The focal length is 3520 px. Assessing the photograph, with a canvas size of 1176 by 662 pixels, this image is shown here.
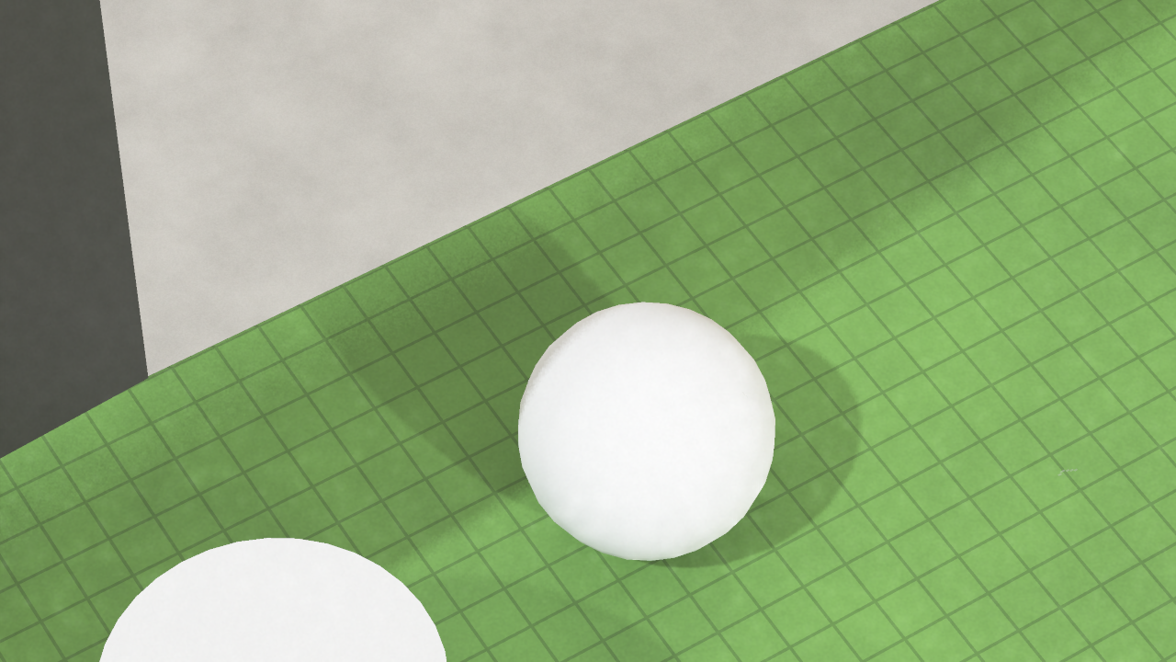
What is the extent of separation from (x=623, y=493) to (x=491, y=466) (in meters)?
0.051

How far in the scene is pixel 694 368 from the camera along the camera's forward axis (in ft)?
2.078

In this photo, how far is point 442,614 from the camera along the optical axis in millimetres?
656

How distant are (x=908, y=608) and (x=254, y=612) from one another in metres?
0.368

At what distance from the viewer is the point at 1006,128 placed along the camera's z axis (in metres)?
0.729

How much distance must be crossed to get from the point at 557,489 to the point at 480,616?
0.033 m

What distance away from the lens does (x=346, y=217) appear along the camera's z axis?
5.213ft

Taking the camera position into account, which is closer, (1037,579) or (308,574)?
(308,574)

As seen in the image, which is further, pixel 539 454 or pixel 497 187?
pixel 497 187

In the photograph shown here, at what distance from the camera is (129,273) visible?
52.6 cm

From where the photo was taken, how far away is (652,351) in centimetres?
63.4

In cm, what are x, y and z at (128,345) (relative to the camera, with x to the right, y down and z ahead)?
(-7.0, 0.2, 53.9)

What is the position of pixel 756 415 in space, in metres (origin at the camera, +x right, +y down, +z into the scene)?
(0.031, 0.015, 0.639)

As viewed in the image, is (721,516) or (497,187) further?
(497,187)

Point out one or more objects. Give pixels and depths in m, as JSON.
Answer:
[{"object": "ball", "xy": [646, 431], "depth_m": 0.629}]

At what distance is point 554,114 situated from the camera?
162.8 cm

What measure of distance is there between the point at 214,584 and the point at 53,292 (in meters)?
0.220

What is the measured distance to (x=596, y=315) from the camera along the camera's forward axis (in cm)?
64.8
